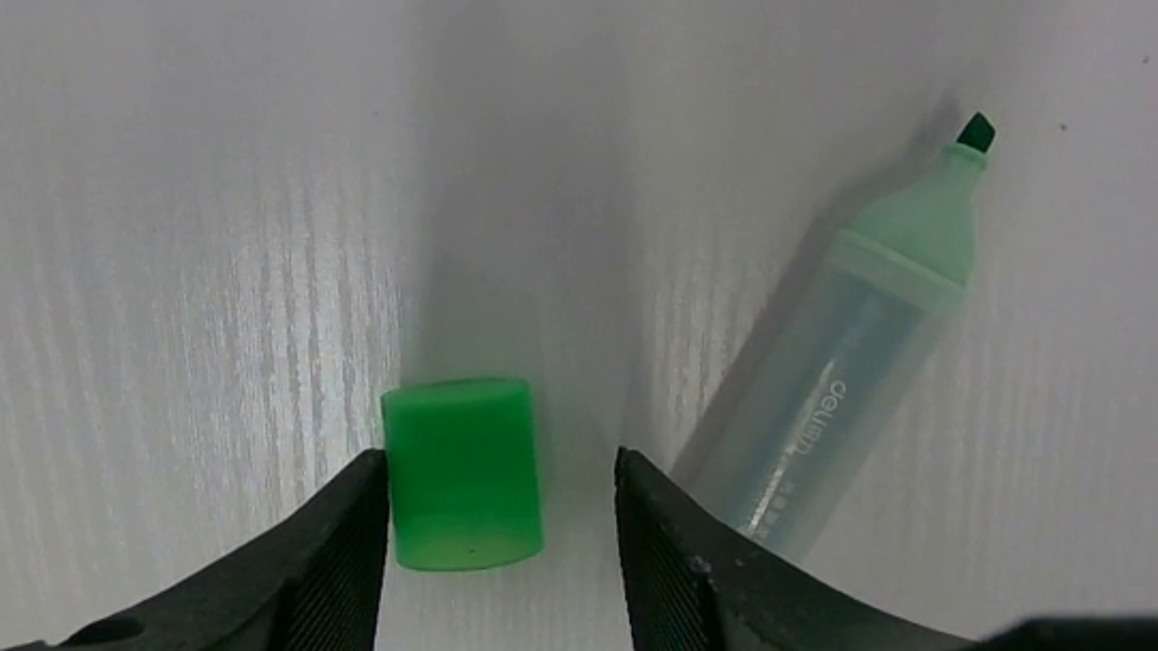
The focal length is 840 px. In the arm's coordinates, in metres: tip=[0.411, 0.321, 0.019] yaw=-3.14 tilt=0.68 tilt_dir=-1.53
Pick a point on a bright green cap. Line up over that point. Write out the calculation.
Bright green cap: at (461, 437)
Spot straight below the gripper: (497, 470)
Offset right in the image ≈ -0.006 m
Offset up in the image ≈ 0.008 m
Image right, in the arm's axes = (cos(yaw), sin(yaw)) = (cos(-3.14), sin(-3.14)) = (-1.000, -0.002)
Image up, in the arm's axes = (-sin(yaw), cos(yaw)) = (0.002, -1.000)
Move = offset right × image right + offset up × image up = -0.006 × (-1.000, -0.002) + 0.008 × (0.002, -1.000) = (0.006, -0.008) m
Target = tip + move = (0.411, 0.321) + (0.006, -0.008) = (0.417, 0.313) m
Distance to move = √(0.006² + (-0.008)²) = 0.010 m
Lined up to begin with (within 0.02 m)? 0.010 < 0.02, so yes
